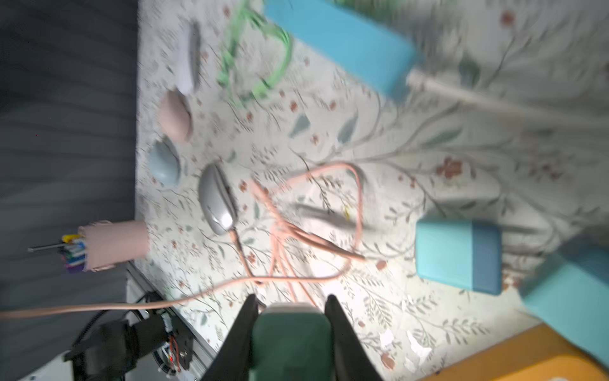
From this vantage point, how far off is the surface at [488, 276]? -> 0.131 meters
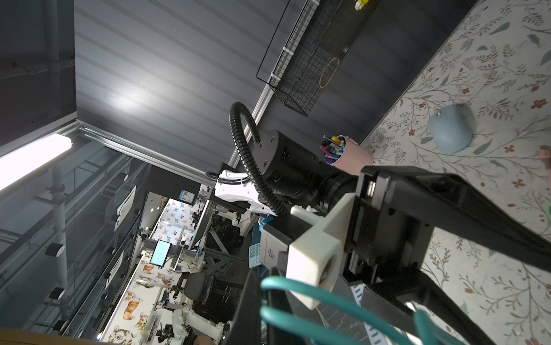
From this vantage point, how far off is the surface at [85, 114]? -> 0.659 meters
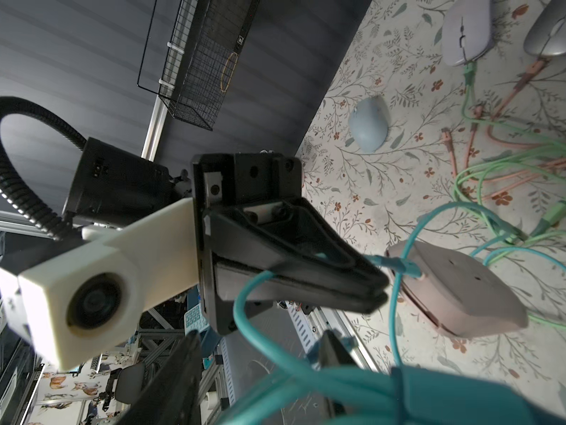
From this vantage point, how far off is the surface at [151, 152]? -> 0.597 meters
